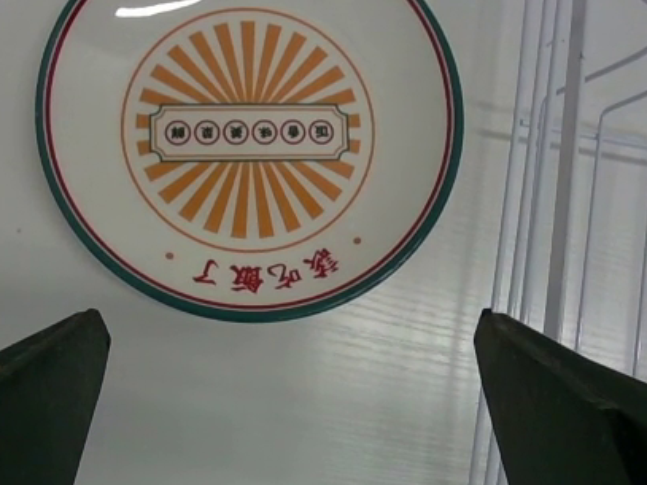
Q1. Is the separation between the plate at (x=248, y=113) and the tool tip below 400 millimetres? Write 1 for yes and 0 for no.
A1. 1

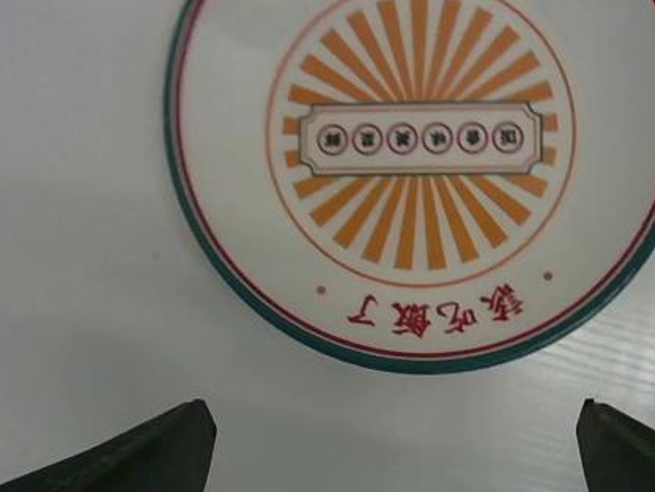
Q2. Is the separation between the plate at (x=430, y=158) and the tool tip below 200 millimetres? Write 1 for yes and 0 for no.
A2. 1

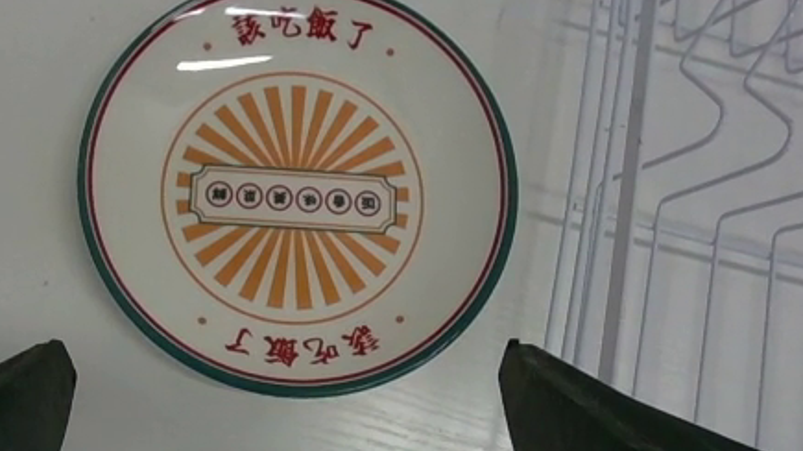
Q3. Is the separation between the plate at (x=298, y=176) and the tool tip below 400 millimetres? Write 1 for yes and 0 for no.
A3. 1

